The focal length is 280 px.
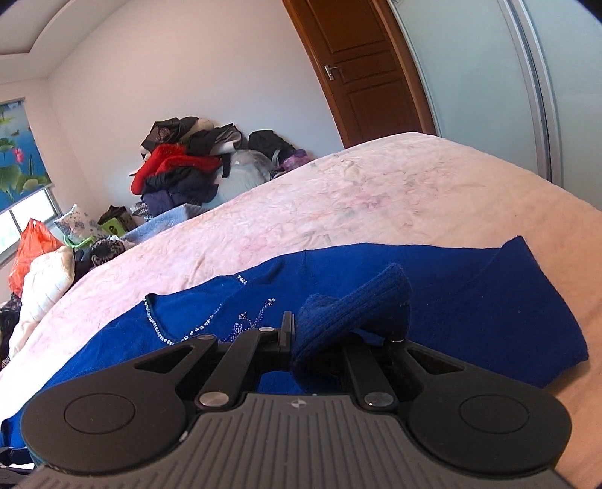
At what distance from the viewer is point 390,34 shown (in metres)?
1.013

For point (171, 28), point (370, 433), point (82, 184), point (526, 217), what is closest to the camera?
point (370, 433)

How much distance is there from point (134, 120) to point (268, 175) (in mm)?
1539

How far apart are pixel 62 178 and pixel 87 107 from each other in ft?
2.625

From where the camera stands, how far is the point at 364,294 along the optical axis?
0.290 feet

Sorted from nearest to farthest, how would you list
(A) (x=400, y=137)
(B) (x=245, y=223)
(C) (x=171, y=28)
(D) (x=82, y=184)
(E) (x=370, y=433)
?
(E) (x=370, y=433) < (B) (x=245, y=223) < (A) (x=400, y=137) < (C) (x=171, y=28) < (D) (x=82, y=184)

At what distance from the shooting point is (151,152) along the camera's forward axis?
1.840 meters

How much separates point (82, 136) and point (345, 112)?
108.79 inches

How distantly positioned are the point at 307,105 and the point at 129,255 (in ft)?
6.580

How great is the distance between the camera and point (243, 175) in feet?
6.395

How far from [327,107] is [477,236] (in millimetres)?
2315

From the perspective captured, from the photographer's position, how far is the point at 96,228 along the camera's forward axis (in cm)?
212.7

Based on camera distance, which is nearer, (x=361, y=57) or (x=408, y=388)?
(x=408, y=388)

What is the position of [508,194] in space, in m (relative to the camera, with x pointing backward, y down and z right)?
(-0.272, -0.070, 0.262)

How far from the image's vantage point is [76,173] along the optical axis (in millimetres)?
2334

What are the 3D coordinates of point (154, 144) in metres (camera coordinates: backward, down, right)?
(-1.818, -0.810, -1.078)

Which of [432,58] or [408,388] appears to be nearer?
[408,388]

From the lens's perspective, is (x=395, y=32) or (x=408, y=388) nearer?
(x=408, y=388)

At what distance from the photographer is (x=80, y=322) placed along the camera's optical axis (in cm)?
47.7

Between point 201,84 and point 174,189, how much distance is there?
1.113 meters

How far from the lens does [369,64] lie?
1948mm

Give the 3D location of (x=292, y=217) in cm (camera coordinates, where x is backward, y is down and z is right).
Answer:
(-48.7, -5.9, -0.9)

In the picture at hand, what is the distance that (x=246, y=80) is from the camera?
207.8 cm
